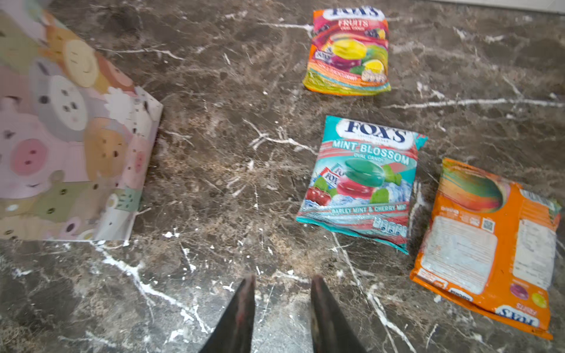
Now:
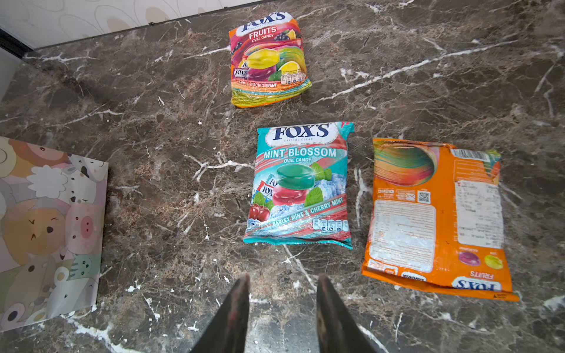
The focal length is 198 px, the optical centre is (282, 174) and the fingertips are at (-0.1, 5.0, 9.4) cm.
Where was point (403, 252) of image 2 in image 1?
[457, 269]
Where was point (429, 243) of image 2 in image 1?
[484, 268]
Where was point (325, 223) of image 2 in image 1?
[386, 224]
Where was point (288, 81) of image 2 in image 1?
[368, 78]
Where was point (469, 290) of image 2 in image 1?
[509, 319]
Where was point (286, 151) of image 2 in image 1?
[358, 145]
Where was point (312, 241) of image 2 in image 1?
[367, 237]
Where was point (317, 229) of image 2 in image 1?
[376, 227]
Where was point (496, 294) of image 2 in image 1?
[534, 329]
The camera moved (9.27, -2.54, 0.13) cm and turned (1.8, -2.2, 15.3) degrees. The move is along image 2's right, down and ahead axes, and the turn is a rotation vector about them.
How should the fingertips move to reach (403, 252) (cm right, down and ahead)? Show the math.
Match in image 1: (457, 269)
Lens distortion: small
Without the rotation = (457, 269) rotated by (-1.8, 2.2, -15.3) degrees = (494, 227)
Parallax in x = 494 − 403 = 91 px
Pixels from centre = 494 − 282 = 212 px
Depth = (focal length × move right − pixels from centre × move ahead) / parallax = (198 × 9.27 − 212 × 0.13) / 91 = (1835.46 − 27.56) / 91 = 1807.9 / 91 = 19.9 cm
Right of the camera ≈ 12.2 cm
Down from the camera ≈ 7.3 cm
Offset = (right, down, depth) − fingertips = (12.2, 7.3, 19.9) − (-0.1, 5.0, 9.4) = (12.3, 2.3, 10.5) cm
Would the fingertips close on that exact spot? no
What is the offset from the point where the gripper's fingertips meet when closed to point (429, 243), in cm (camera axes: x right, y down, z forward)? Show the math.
Match in image 1: (484, 268)
Lens distortion: small
Without the rotation = (484, 268) rotated by (-1.8, 2.2, -15.3) degrees = (522, 219)
Parallax in x = 522 − 429 = 93 px
Pixels from centre = 522 − 282 = 240 px
Depth = (focal length × move right − pixels from centre × move ahead) / parallax = (198 × 9.27 − 240 × 0.13) / 93 = (1835.46 − 31.2) / 93 = 1804.26 / 93 = 19.4 cm
Right of the camera ≈ 14.4 cm
Down from the camera ≈ 6.3 cm
Offset = (right, down, depth) − fingertips = (14.4, 6.3, 19.4) − (-0.1, 5.0, 9.4) = (14.5, 1.3, 10.0) cm
Would the fingertips close on that exact spot? no
